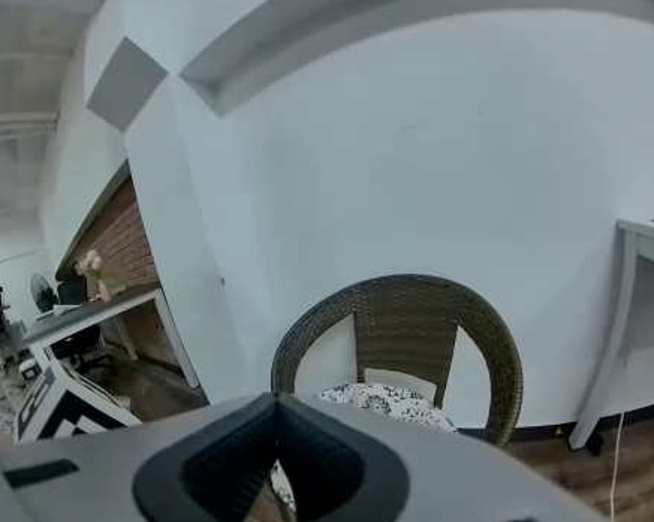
### Now find how far the surface at <183, 359> is from the surface at <190, 213>. (in millimeters)
It's about 1067 mm.

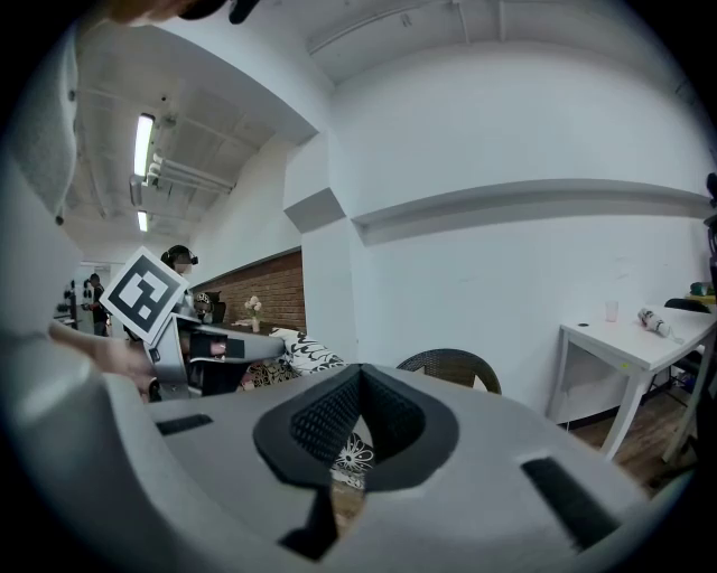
### Now find how far the surface at <389, 250> is from the surface at <329, 364>. (in millimeters)
It's about 947 mm.

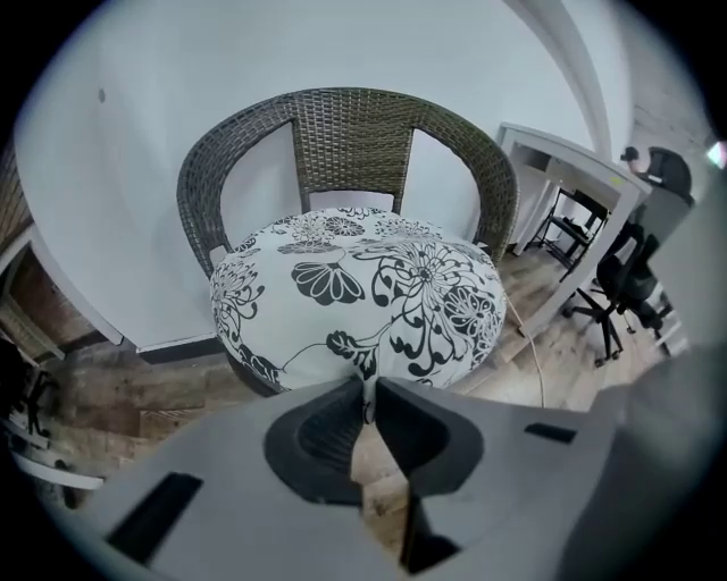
### Now find how far the surface at <306, 186> is from the surface at <322, 196>. (in millimeters)
It's about 45 mm.

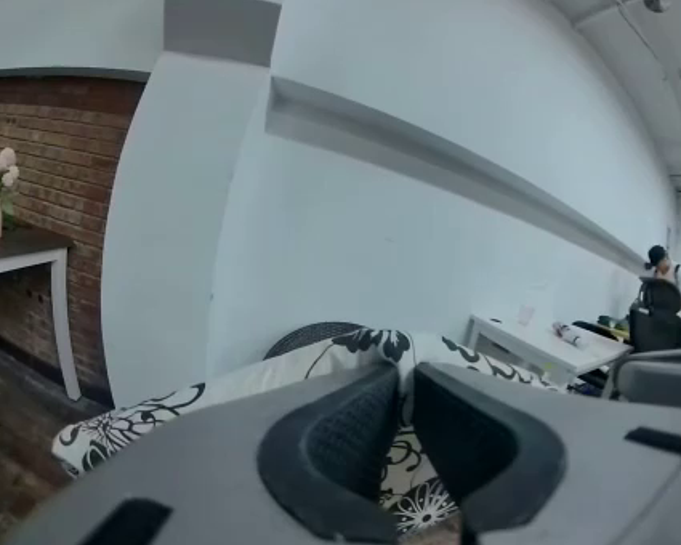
### Now find how far the surface at <585, 191> is from the surface at <580, 183>. (in millimeters)
It's about 80 mm.

